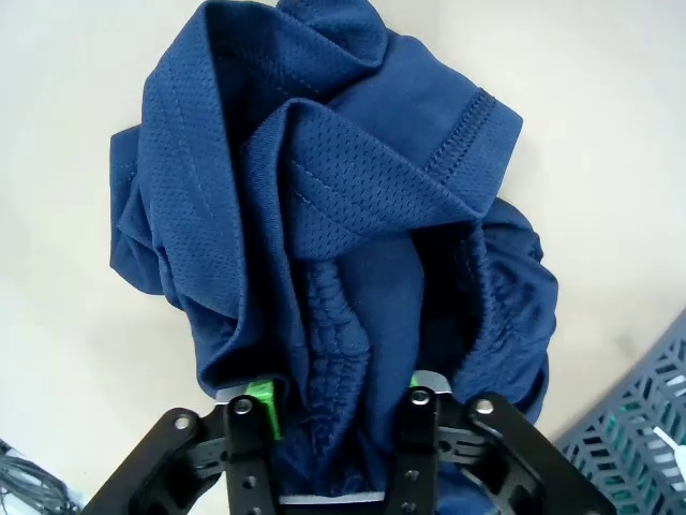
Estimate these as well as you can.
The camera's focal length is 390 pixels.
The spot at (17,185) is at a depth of 14.5 centimetres.
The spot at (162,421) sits 9.6 centimetres from the camera.
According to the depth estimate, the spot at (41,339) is 18.6 centimetres from the camera.
